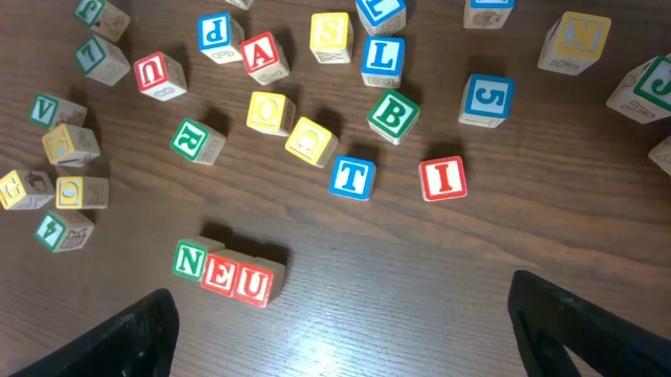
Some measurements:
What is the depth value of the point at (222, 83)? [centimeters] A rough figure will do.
Around 32 cm.
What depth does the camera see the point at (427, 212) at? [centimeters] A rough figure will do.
Around 28 cm.
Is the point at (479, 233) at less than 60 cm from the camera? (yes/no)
Yes.
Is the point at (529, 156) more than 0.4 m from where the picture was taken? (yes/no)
No.
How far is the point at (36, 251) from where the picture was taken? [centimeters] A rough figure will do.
Around 36 cm.
